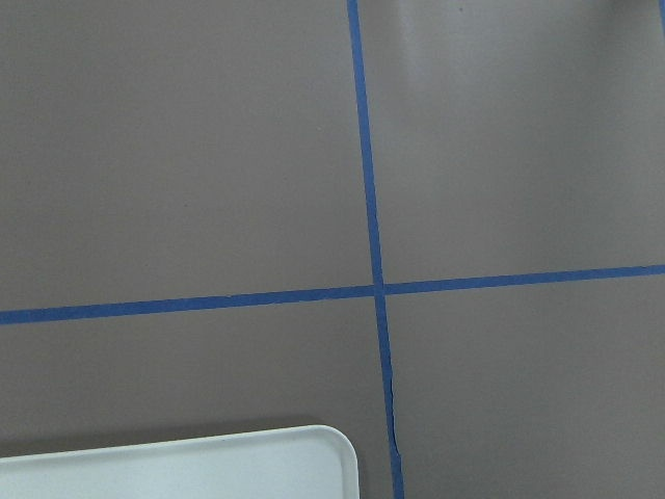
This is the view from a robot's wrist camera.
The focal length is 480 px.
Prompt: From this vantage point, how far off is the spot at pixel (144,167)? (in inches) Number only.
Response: 15.7

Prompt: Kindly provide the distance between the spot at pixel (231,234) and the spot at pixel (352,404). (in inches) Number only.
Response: 7.1

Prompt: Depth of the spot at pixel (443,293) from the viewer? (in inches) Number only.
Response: 17.8

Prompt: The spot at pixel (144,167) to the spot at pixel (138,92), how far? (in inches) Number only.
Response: 2.6

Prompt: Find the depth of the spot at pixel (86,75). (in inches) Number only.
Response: 15.7

